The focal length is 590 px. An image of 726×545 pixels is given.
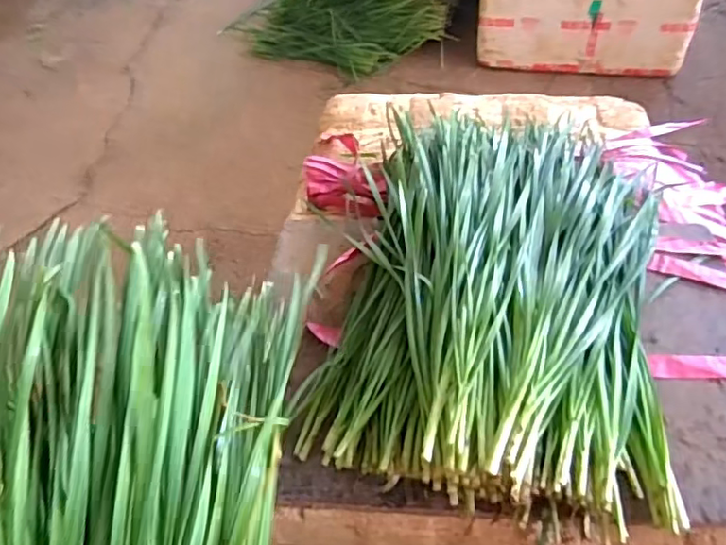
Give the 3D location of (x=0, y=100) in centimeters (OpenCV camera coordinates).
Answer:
(-83.3, -39.7, 138.7)

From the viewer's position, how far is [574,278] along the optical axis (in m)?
0.476

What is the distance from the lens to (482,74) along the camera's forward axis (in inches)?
50.79

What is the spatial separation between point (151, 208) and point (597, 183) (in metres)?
0.855

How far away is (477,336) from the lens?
413 millimetres

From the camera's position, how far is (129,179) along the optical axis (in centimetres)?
118.2

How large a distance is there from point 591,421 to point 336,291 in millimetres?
256

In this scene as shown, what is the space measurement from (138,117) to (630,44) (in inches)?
41.22

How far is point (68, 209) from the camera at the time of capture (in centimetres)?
112.1

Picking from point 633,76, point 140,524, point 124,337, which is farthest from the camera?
point 633,76

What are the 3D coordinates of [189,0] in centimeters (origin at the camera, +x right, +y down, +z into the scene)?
(-47.9, -75.5, 164.0)

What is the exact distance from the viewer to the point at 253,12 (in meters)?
1.524

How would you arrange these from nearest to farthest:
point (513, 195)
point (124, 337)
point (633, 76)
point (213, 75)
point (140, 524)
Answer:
1. point (140, 524)
2. point (124, 337)
3. point (513, 195)
4. point (633, 76)
5. point (213, 75)

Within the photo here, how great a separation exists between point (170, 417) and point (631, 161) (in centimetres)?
54.2

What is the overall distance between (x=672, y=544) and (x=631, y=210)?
0.997ft

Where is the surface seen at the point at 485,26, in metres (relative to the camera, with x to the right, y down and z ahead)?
(0.258, -0.517, 1.221)

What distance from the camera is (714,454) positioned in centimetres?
42.8

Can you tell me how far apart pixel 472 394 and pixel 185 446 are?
0.600 feet

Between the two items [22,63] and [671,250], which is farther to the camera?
[22,63]

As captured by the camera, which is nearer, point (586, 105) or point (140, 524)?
point (140, 524)

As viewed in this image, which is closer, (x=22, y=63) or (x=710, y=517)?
(x=710, y=517)

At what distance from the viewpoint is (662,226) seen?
0.572 m

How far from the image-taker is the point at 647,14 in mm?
1121
